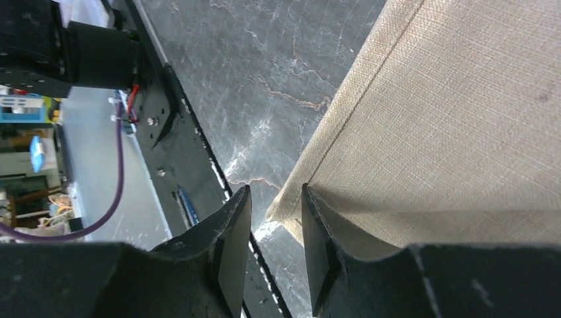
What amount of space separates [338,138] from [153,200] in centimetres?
26.7

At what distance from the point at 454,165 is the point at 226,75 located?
168mm

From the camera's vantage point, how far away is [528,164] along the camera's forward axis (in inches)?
3.92

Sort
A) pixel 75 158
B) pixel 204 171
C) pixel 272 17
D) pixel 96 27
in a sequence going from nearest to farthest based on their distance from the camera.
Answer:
1. pixel 272 17
2. pixel 204 171
3. pixel 96 27
4. pixel 75 158

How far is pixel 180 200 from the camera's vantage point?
28.1cm

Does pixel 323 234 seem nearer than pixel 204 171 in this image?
Yes

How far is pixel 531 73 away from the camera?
98 millimetres

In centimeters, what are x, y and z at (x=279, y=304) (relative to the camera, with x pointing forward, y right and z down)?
(20.4, 0.0, 10.3)

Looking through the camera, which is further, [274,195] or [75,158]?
[75,158]

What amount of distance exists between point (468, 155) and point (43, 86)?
32.4cm

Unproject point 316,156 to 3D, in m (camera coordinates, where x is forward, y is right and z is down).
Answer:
(0.154, 0.020, -0.002)

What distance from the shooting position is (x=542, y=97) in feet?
0.316

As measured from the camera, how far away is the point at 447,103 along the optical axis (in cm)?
11.4

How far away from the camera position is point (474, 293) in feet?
0.101

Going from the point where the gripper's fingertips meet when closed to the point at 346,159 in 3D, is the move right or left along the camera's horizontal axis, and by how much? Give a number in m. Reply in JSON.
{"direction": "right", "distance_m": 0.036}

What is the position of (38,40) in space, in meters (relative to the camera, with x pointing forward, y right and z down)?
(0.231, -0.195, -0.097)

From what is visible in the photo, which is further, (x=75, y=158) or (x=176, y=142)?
(x=75, y=158)

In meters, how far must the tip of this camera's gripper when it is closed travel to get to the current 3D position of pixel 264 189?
0.055

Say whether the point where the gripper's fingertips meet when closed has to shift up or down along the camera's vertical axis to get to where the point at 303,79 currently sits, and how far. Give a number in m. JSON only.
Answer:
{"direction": "up", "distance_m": 0.065}

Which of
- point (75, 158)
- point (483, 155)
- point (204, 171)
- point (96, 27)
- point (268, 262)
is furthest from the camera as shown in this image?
point (75, 158)

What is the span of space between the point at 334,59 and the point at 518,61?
0.261 ft

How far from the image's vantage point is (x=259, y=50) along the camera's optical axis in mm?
194

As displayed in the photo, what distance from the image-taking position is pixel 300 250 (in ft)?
0.607

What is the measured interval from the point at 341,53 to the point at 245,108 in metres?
0.084

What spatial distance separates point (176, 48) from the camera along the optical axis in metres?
0.272

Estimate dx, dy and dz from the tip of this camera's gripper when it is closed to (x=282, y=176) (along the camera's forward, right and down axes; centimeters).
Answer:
(4.0, 0.4, -0.6)

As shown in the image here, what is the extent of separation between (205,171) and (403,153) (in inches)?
6.91
